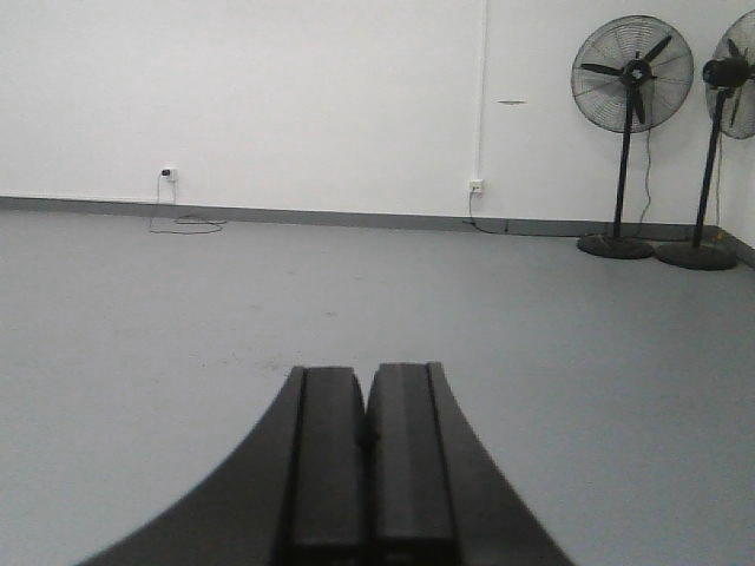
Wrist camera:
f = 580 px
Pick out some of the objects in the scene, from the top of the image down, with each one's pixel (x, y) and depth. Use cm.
- black pedestal fan: [632, 73]; 309.9 cm
- black pedestal fan: [729, 77]; 287.3 cm
- white wall power outlet: [170, 175]; 407.8 cm
- white wall power outlet: [476, 186]; 366.0 cm
- black power cord: [185, 219]; 410.0 cm

